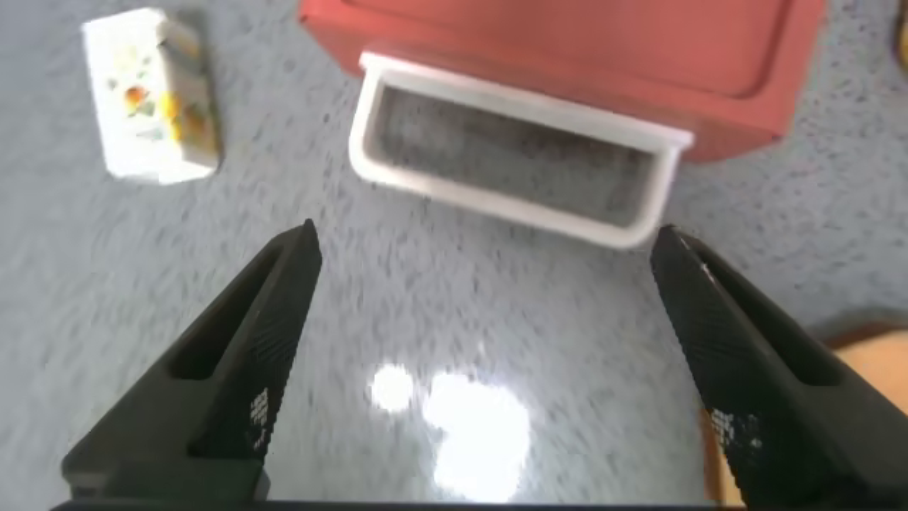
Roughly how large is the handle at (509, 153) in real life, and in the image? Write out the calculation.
True size ≈ 14.9 cm
Edge pixels: (354, 115), (667, 193)
Apparent size = √((667 - 354)² + (193 - 115)²) = 323 px
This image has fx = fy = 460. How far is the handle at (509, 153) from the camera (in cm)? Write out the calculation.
Distance from the camera = focal length · true size / apparent size = 460 · 14.9 / 323 = 21.2 cm
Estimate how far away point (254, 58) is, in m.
0.269
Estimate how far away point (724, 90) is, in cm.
17.3
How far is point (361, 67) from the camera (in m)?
0.233
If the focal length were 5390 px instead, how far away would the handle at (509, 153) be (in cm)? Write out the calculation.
Distance from the camera = focal length · true size / apparent size = 5390 · 14.9 / 323 = 248.6 cm
